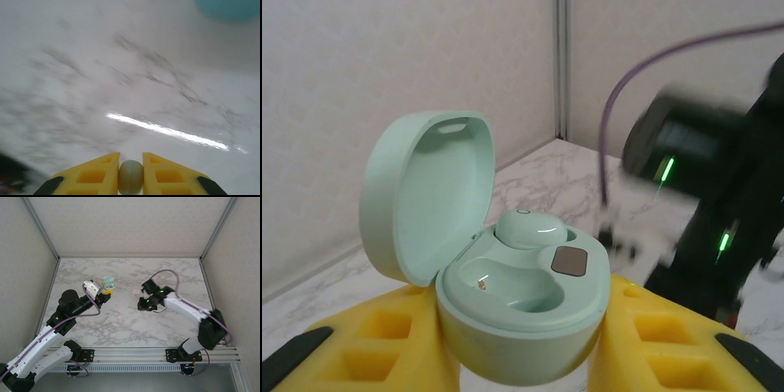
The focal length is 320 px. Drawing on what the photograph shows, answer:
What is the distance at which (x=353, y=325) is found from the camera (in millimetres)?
61

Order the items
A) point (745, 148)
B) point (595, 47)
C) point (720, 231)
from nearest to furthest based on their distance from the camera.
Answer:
point (745, 148) < point (720, 231) < point (595, 47)

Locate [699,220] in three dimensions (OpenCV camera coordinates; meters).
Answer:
(0.138, 0.019, 0.252)

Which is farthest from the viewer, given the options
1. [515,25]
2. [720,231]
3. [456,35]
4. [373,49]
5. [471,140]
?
[515,25]

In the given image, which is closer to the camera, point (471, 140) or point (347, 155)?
point (471, 140)

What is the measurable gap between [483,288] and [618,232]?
246mm

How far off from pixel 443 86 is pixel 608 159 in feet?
1.44

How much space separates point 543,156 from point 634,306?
80.3 cm

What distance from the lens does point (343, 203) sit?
59.4 centimetres

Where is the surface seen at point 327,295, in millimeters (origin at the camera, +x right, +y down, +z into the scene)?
(-322, 163, 524)

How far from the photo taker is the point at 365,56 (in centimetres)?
52.5

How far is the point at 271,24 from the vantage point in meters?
0.43

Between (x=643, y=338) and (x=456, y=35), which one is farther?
(x=456, y=35)

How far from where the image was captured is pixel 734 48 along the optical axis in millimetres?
613

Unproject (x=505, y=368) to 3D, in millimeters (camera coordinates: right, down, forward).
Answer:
(-4, 33, 62)

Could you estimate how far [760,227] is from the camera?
0.23m

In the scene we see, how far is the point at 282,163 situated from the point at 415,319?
564mm

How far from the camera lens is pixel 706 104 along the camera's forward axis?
211 millimetres

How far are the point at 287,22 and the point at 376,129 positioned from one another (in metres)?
0.20

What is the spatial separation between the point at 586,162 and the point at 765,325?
495mm

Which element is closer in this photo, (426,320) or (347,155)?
(426,320)

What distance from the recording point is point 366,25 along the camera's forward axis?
50.8 cm

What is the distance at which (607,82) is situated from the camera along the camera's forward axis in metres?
0.83
